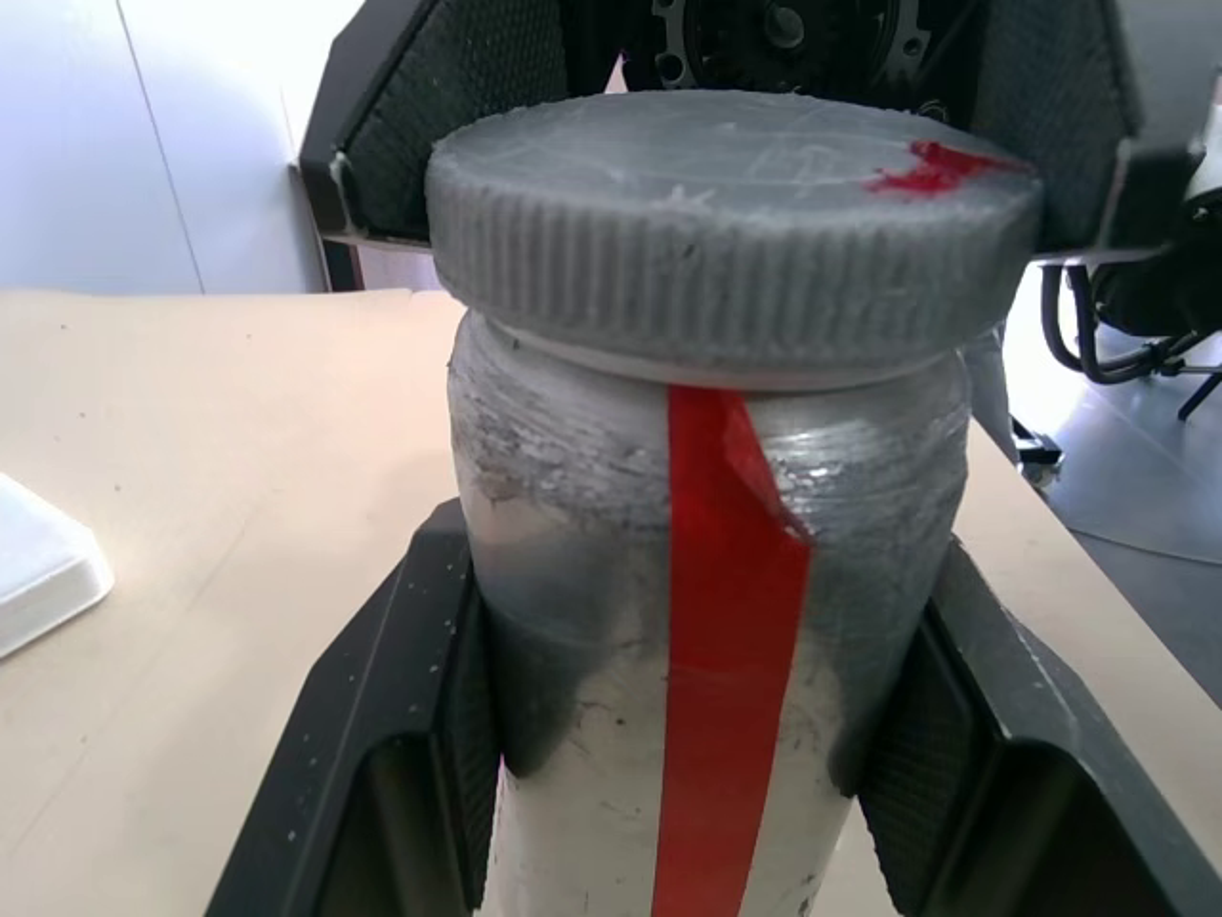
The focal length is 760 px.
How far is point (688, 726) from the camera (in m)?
0.06
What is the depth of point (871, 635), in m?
0.06
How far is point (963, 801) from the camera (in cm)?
6.0
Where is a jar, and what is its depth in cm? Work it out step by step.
Position in the image: (711, 633)
Endpoints: (463, 504), (955, 504)
Apparent size = 955 − 463 = 492 px
True size ≈ 4.1 cm
Distance from the camera = focal length × true size / apparent size = 760 × 4.1 / 492 = 6.3 cm
